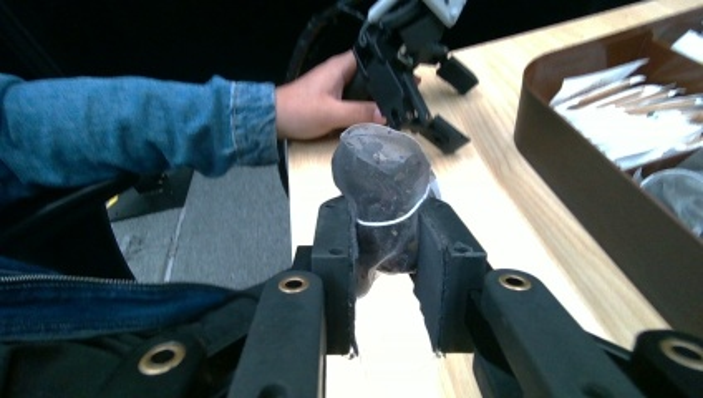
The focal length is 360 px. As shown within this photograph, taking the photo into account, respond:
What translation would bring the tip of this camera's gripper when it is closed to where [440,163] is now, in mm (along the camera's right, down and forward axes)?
(71, -38, 211)

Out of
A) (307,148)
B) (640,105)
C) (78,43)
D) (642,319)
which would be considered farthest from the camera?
(78,43)

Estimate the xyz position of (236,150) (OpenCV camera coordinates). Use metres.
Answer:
(-0.111, -0.047, 0.349)

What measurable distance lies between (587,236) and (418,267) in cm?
21.4

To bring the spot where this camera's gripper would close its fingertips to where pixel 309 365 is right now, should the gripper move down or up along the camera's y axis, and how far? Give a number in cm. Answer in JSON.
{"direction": "down", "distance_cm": 1.7}

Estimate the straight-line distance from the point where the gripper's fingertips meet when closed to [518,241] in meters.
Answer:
0.185

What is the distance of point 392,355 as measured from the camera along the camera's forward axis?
8.77 inches

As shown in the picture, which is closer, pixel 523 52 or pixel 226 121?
pixel 226 121

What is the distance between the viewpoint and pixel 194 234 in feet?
3.904

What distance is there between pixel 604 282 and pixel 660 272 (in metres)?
0.033

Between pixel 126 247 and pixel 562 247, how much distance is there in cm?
132.2

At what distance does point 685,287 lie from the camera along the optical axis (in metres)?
0.186

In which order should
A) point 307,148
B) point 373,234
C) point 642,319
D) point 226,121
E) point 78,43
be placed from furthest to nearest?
1. point 78,43
2. point 307,148
3. point 226,121
4. point 642,319
5. point 373,234

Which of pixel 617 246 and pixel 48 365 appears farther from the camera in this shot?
pixel 48 365

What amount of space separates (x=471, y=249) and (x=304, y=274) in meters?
0.035

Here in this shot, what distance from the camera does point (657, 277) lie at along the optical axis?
7.97 inches

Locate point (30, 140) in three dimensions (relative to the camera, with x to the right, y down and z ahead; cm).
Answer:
(-27.3, -5.0, 30.5)

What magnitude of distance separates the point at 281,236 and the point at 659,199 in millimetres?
1004

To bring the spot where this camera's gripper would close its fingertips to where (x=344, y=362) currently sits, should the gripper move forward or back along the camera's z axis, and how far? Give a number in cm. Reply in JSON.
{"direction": "forward", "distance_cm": 11.4}

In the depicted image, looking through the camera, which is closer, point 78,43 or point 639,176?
point 639,176

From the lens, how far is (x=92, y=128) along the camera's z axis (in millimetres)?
310

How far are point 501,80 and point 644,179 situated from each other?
211 millimetres

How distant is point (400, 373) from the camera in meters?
0.215

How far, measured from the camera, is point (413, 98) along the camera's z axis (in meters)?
0.294

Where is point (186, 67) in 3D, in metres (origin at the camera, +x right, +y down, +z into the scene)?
(-0.351, -0.281, 0.767)

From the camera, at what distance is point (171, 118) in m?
0.324

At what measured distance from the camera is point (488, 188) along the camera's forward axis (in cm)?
29.5
